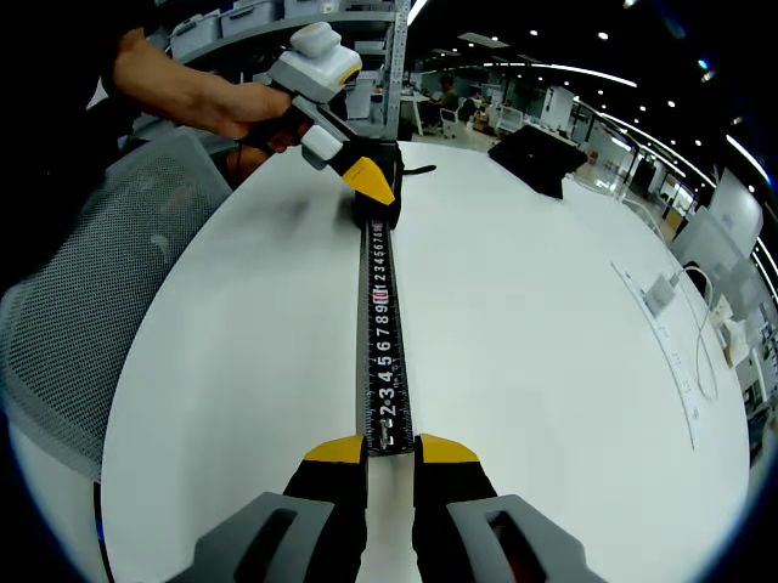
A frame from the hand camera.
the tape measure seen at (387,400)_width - 1 inch
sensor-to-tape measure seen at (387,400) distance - 5 inches
